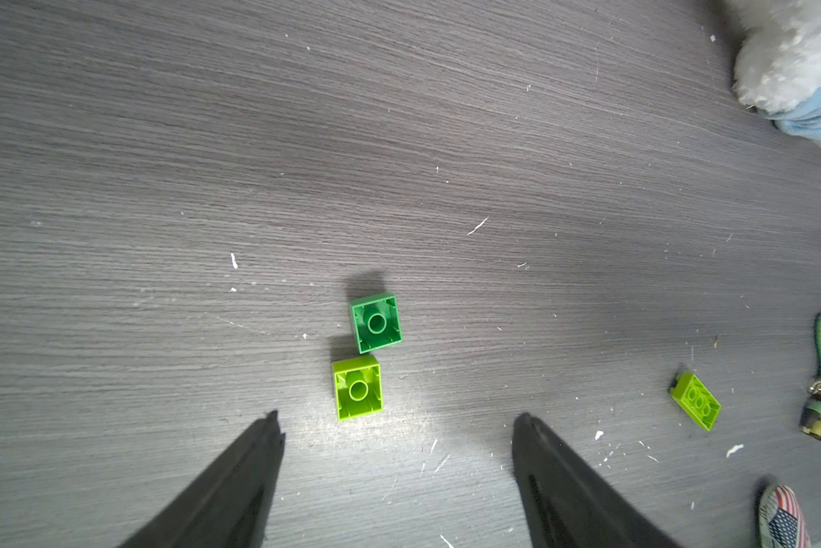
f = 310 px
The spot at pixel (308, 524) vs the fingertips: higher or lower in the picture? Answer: Lower
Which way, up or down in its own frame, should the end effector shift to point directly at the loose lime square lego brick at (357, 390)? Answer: down
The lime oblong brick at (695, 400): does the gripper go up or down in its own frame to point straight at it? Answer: down
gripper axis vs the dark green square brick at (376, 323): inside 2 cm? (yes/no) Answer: No
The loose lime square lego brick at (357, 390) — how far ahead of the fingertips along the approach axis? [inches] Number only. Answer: 3.6
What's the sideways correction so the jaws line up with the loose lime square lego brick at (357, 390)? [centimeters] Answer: left 2.3
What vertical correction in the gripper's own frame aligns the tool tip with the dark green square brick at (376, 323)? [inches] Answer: down 1.8
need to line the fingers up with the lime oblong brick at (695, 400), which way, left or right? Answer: right
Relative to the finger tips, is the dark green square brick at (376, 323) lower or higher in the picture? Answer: Higher
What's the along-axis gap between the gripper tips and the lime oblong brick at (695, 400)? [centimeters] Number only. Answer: 17.1
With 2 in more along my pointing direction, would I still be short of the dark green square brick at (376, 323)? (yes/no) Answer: Yes
